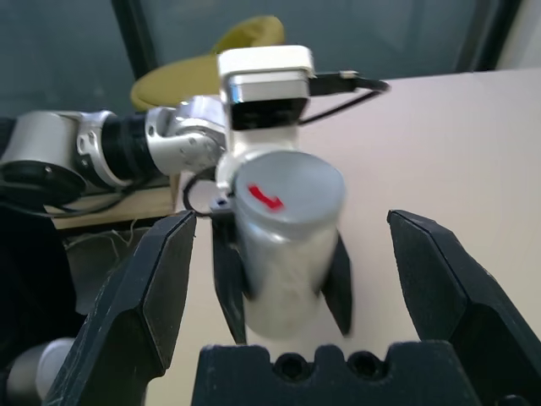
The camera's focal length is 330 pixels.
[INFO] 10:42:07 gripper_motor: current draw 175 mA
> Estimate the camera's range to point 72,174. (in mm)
279 mm.
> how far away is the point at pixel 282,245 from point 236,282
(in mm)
43 mm.
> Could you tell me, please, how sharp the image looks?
Somewhat blurry, especially around the cylinder.
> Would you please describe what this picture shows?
A robot arm's gripper holds a grey cylinder over a pale table, seen from between the dark fingers of another gripper.
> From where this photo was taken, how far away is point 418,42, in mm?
1375 mm.
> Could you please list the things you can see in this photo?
There are two robot grippers, a grey cylindrical object with a red mark on top, a robot arm, a pale table, a yellow-green chair and some cables.
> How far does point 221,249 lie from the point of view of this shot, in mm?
189 mm.
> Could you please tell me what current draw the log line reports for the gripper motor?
The log line reports a current draw of 175 mA.
